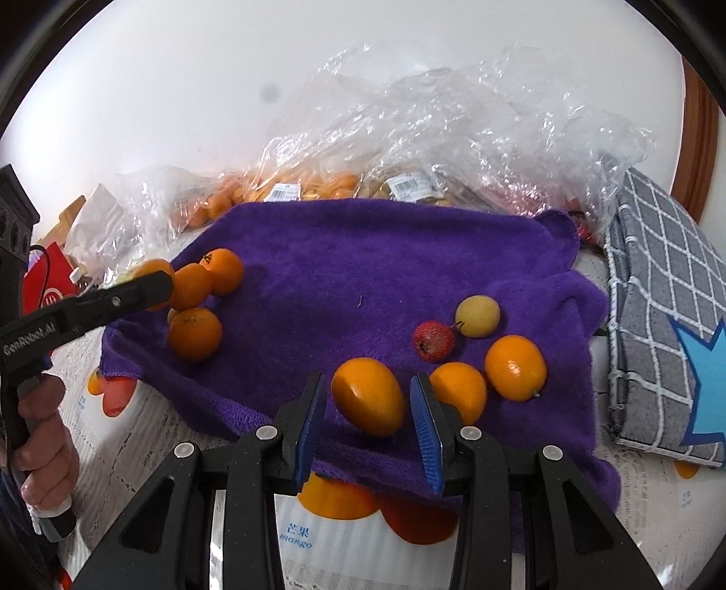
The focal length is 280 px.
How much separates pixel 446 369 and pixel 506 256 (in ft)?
0.420

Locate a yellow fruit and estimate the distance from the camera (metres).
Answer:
[477,316], 0.155 metres

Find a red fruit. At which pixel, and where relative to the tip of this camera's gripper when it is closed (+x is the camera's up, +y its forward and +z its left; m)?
[434, 341], offset (0.019, 0.020, -0.035)

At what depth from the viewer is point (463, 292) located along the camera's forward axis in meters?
0.195

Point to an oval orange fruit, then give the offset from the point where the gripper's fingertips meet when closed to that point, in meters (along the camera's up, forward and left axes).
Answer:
(368, 395), offset (-0.001, -0.012, 0.001)

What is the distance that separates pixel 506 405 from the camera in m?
0.130

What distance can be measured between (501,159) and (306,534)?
342 millimetres

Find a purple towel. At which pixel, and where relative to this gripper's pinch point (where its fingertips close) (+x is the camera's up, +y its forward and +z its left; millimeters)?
(363, 254), offset (83, 111, 4)

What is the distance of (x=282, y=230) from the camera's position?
0.277m

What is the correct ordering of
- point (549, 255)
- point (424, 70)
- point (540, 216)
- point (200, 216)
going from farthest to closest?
1. point (200, 216)
2. point (424, 70)
3. point (540, 216)
4. point (549, 255)

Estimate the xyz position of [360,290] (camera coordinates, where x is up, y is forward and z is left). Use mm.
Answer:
(13, 209, 5)

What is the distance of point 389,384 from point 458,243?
154 mm

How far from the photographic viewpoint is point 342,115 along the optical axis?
0.987 ft

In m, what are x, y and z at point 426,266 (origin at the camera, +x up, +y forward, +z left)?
(0.034, 0.221, -0.048)

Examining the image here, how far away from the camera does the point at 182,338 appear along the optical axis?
15.8cm

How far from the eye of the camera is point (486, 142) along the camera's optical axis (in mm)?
243

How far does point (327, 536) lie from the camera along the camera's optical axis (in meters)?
0.100

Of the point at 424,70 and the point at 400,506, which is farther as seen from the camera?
the point at 424,70

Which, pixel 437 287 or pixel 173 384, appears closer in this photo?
pixel 173 384

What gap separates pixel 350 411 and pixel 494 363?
7.5 centimetres

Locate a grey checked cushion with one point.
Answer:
[658, 295]

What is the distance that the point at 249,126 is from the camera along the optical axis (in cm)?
35.2
